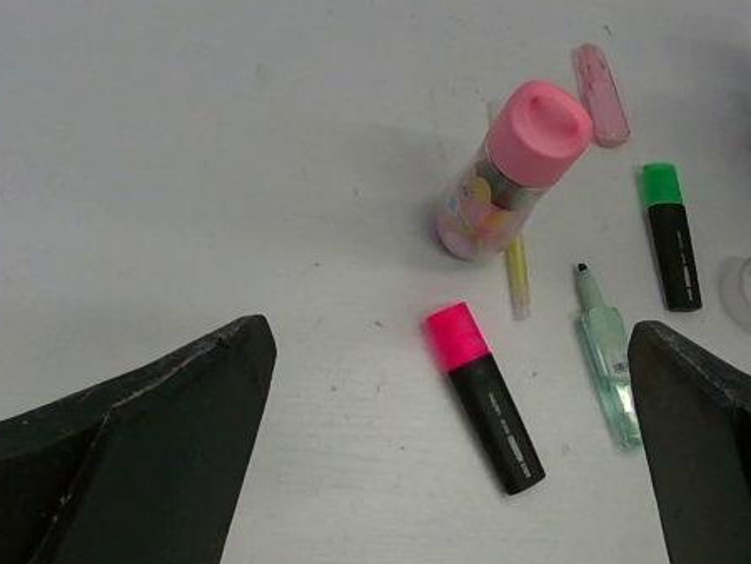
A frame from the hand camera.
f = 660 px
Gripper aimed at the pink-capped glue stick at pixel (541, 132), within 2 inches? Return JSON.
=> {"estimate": false}
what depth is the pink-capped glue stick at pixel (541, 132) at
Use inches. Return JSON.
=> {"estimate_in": 11.5}
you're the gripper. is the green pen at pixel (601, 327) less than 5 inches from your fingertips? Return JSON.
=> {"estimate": false}
